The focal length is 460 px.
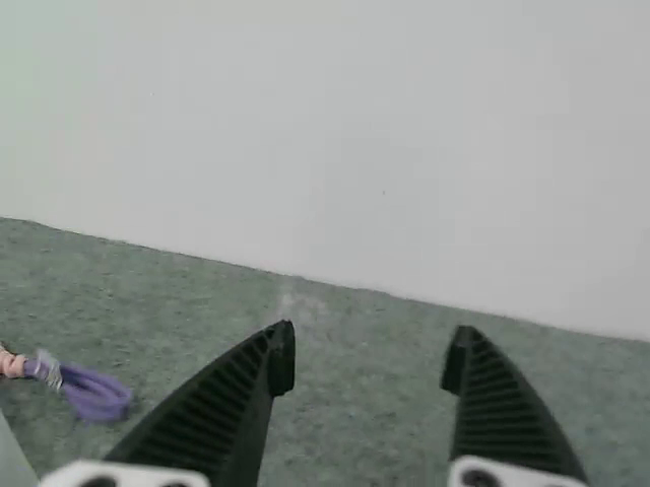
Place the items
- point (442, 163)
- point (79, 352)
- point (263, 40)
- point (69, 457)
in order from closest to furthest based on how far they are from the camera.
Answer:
point (69, 457) < point (79, 352) < point (263, 40) < point (442, 163)

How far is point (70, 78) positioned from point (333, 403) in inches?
16.56

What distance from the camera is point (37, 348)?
0.378 metres

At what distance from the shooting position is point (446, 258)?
22.19 inches

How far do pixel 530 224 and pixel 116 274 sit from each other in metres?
0.471

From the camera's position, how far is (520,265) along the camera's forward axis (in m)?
0.567

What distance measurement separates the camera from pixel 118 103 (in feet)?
1.599

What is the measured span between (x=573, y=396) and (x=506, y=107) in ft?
1.013

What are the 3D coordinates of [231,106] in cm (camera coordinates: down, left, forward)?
(-14.7, 11.1, 48.8)

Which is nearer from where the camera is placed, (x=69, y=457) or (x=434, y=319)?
(x=69, y=457)

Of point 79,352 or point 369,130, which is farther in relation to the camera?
point 369,130

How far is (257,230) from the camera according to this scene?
55.0 cm

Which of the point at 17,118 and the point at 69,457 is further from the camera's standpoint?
the point at 17,118

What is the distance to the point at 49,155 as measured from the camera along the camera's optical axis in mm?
511

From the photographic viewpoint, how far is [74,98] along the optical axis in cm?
48.5

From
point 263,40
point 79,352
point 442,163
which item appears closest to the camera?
point 79,352

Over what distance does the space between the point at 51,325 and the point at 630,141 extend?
23.92 inches

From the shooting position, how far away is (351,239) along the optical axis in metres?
0.555

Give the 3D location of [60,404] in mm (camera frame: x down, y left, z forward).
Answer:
(118, 202, 337)

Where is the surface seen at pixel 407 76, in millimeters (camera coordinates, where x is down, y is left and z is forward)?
(-173, -75, 475)

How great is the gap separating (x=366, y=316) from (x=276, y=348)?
0.423 metres

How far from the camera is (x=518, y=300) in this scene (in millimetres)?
589

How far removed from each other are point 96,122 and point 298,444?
0.393 meters
